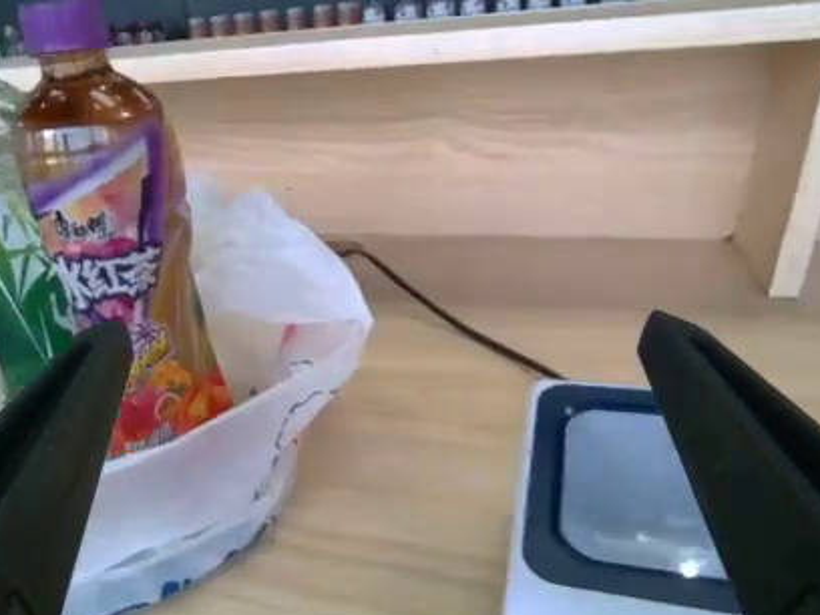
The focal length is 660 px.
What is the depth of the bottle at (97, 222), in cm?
26.1
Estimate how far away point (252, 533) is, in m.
0.28
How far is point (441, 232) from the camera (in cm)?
59.3
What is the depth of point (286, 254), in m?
0.34
